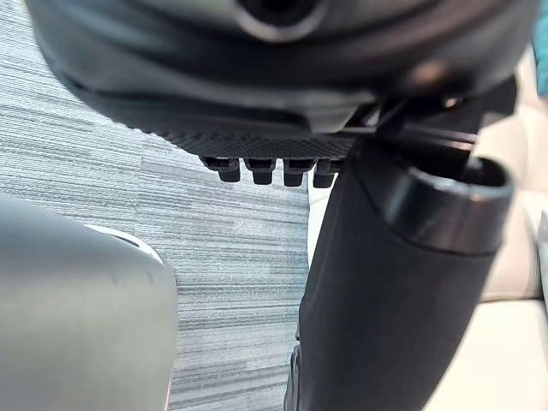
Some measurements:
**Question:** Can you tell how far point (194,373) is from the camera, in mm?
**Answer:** It's about 526 millimetres away.

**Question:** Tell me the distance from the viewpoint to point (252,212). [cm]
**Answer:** About 62.8 centimetres from the camera.

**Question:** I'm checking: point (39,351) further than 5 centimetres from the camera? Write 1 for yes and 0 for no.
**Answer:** 1

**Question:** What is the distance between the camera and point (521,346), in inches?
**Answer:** Depth: 14.7 inches.

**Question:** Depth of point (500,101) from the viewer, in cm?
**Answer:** Approximately 4.3 centimetres.

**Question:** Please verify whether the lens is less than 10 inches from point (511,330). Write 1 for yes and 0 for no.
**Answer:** 0

